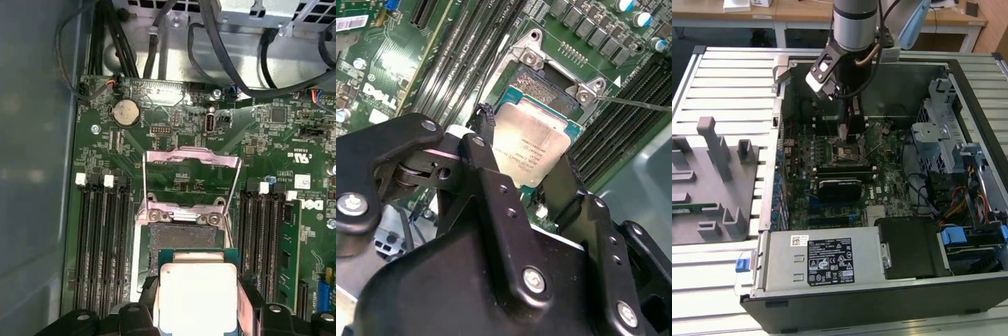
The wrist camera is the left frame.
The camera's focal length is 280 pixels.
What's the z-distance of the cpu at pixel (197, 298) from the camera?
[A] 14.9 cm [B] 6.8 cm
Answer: [A]
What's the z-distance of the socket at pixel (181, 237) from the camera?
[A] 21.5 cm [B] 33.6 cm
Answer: [A]
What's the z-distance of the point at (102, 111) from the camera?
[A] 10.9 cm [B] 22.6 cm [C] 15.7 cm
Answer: [B]
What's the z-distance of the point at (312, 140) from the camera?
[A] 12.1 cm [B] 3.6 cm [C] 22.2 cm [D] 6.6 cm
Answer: [C]
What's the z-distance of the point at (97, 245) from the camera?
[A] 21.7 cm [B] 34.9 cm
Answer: [A]
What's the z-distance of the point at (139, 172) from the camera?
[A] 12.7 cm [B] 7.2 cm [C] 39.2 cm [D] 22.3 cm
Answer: [D]
